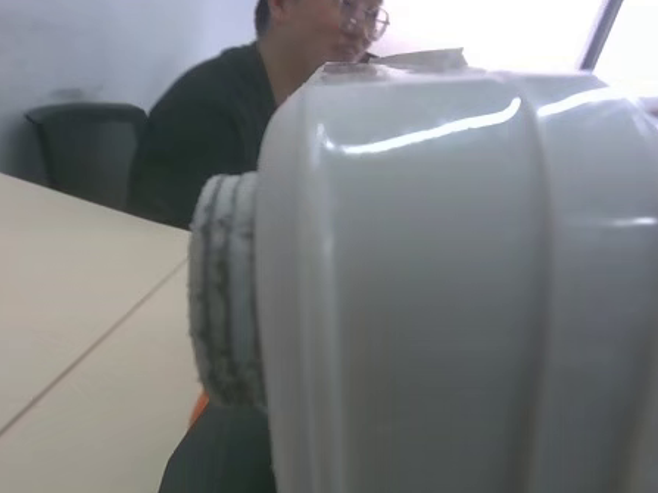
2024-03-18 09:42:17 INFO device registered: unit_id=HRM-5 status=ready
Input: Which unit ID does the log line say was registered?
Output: HRM-5
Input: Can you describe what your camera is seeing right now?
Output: A large glossy whitish container with a threaded neck fills much of the view, with a pale tabletop to the left and a person in glasses sitting behind it near a dark chair.
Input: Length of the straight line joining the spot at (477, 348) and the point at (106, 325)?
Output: ~49.5 centimeters
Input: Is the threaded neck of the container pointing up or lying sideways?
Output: The threaded neck is pointing sideways, to the left.
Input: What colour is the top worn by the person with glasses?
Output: Dark, nearly black
